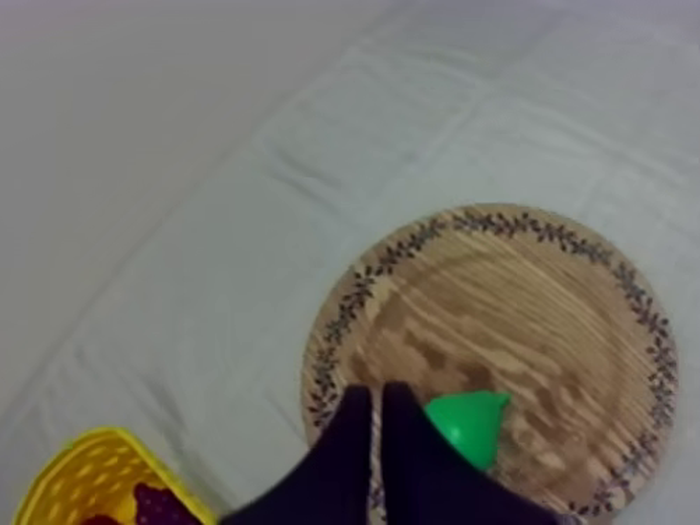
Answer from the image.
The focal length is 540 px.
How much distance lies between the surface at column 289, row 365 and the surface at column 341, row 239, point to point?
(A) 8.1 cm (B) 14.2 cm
B

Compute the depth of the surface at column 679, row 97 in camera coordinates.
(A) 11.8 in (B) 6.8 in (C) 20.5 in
C

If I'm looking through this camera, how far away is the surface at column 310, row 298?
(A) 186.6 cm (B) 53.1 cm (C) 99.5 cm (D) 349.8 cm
B

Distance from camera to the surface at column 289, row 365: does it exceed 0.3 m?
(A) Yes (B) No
A

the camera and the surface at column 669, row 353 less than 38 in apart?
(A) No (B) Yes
B

